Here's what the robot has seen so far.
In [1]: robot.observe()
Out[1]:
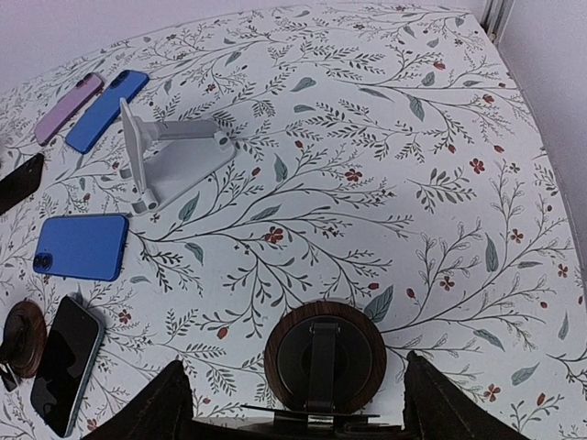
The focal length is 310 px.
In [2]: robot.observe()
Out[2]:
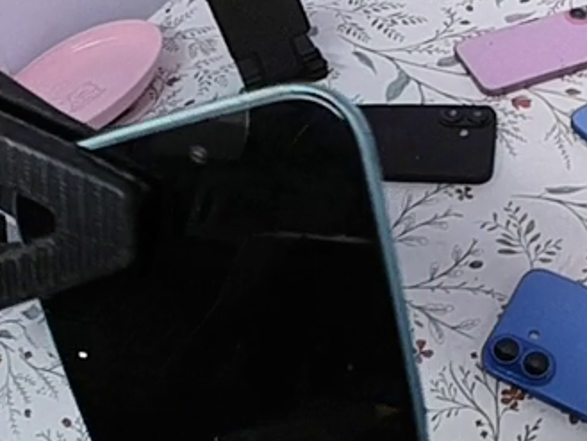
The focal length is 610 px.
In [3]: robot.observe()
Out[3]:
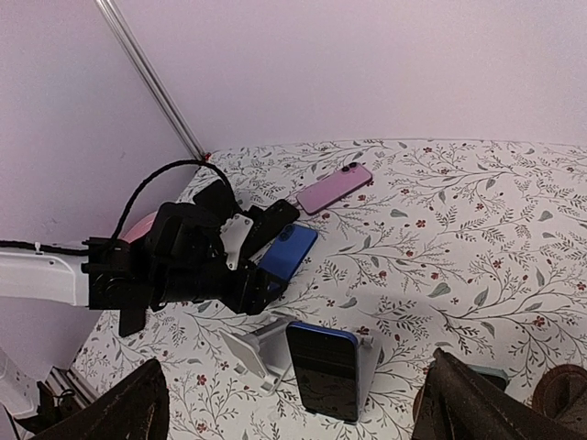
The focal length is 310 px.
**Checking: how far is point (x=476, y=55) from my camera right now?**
43 cm

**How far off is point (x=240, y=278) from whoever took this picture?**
41 cm

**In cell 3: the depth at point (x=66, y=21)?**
50 cm

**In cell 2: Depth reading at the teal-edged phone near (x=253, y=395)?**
11 cm

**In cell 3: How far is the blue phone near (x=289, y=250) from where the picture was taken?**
53 cm

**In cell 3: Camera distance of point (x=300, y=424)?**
34 cm

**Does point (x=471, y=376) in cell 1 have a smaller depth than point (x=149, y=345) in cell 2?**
No

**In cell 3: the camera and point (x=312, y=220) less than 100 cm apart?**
Yes

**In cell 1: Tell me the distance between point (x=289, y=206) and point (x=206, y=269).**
9 cm

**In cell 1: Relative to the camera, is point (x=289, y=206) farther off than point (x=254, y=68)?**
No

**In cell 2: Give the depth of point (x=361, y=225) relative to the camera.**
10 cm

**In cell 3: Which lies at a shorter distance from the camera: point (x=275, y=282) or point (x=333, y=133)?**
Point (x=275, y=282)

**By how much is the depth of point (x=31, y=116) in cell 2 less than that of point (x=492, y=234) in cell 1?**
13 cm

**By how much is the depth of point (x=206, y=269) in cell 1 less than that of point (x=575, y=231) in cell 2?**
8 cm

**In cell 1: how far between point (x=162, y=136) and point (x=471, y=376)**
33 cm

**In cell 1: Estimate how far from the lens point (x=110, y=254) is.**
28 cm

